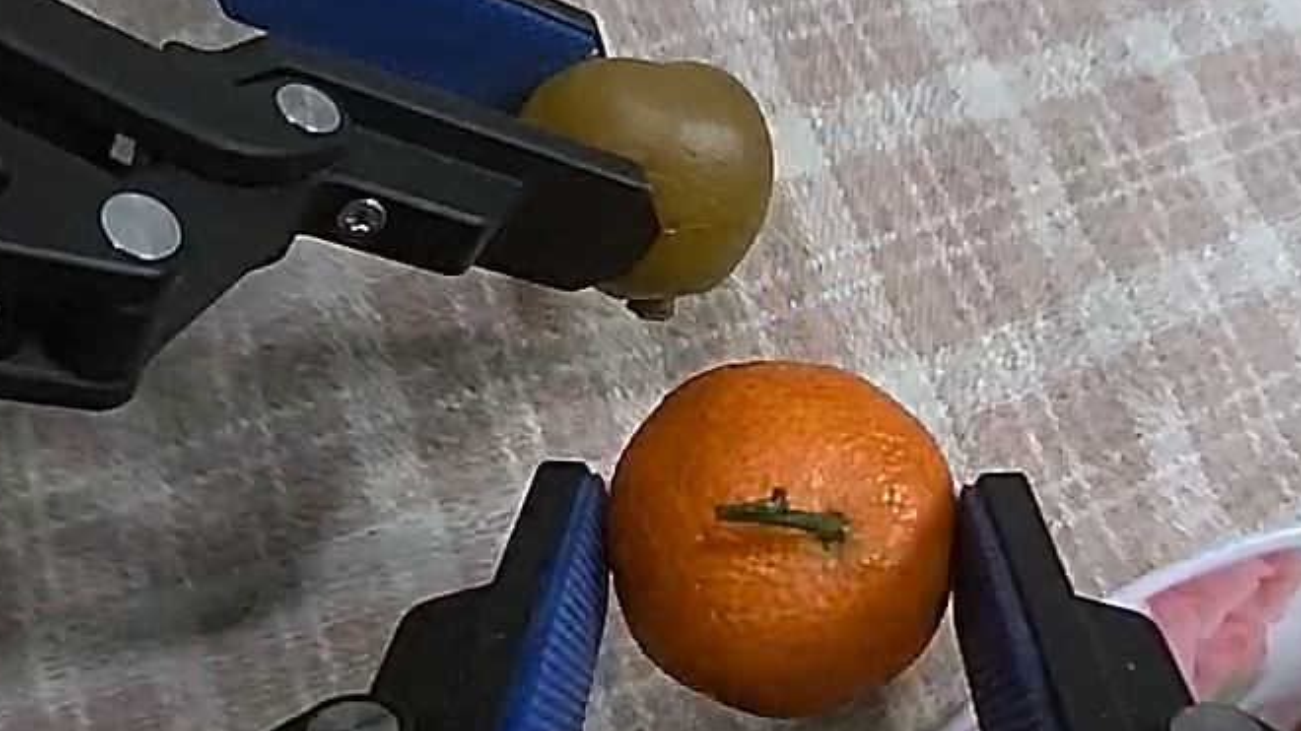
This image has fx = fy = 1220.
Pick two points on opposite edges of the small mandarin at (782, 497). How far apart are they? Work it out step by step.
True size ≈ 3.6 cm
Opposite edges: (766, 718), (792, 362)
Apparent size = √((792 - 766)² + (718 - 362)²) = 357 px
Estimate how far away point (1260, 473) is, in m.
0.192
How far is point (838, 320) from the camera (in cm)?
19.6
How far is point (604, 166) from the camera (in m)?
0.140
